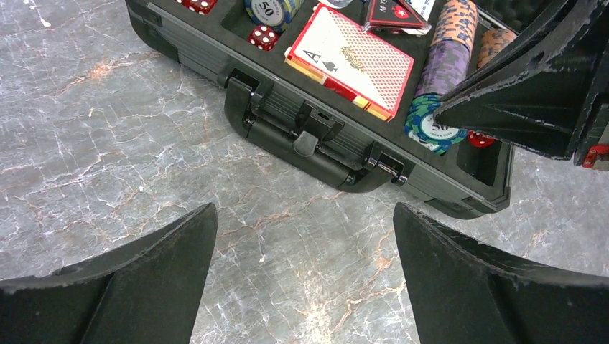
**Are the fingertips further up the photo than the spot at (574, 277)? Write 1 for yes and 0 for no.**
1

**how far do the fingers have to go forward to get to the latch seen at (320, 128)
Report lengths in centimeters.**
8.7

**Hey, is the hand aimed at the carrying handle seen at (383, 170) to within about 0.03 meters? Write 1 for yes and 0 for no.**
0

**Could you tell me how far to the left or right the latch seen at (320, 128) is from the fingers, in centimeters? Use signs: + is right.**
1.1

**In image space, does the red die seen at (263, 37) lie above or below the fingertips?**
above

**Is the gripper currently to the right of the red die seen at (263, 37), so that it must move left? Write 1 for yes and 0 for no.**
1

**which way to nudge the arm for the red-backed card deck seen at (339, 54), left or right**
right

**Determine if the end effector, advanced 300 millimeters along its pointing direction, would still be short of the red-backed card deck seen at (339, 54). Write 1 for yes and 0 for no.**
0

